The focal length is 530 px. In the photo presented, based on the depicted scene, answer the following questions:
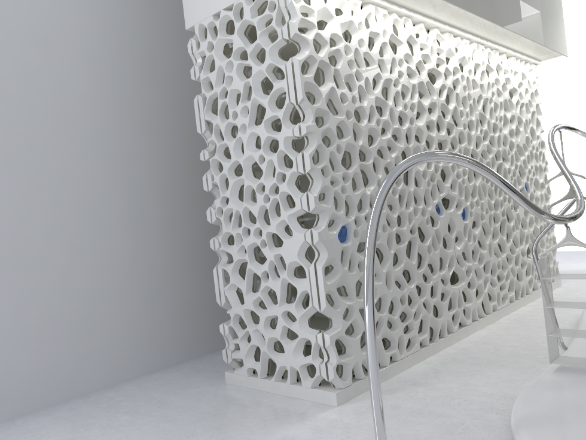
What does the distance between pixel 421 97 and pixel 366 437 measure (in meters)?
3.26

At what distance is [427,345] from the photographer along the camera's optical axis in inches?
188

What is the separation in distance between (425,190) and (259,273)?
5.97 feet

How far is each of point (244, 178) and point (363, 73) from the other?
51.5 inches

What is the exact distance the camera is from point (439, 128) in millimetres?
5422

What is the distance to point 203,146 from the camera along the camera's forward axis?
19.5ft

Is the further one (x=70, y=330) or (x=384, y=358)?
(x=70, y=330)

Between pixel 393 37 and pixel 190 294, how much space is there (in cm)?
327

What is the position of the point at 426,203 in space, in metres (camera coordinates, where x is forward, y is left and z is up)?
(5.15, -1.29, 0.16)

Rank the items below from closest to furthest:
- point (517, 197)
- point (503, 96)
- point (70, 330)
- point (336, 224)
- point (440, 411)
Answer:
point (517, 197) → point (440, 411) → point (336, 224) → point (70, 330) → point (503, 96)

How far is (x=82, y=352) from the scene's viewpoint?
4.78 metres

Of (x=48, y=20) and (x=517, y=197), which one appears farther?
(x=48, y=20)

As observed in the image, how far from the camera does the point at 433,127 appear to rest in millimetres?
5174

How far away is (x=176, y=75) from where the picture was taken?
5.76 meters

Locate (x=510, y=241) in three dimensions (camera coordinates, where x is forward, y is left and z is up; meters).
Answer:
(6.30, -2.59, -0.26)

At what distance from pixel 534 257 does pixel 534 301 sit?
8.42 feet

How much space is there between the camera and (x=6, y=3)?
4541 millimetres

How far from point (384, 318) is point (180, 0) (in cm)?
410

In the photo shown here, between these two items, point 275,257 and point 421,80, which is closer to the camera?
point 275,257

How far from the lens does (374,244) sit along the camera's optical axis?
274cm

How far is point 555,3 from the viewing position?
273 inches

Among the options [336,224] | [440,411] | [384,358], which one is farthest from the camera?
[384,358]

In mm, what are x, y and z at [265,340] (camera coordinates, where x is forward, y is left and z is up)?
(4435, 233, -1010)
